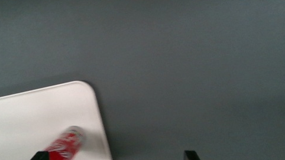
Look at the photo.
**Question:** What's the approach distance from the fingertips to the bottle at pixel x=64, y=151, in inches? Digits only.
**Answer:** 8.7

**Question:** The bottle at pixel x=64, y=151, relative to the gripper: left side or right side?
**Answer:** left

